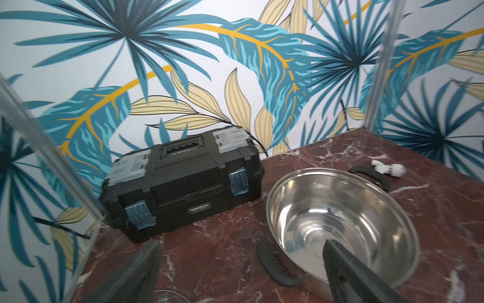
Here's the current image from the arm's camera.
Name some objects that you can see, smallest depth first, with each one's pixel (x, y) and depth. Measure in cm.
1. black toolbox: [146, 193]; 39.5 cm
2. stainless steel pot: [306, 208]; 45.9 cm
3. white plastic fitting: [396, 170]; 52.8 cm

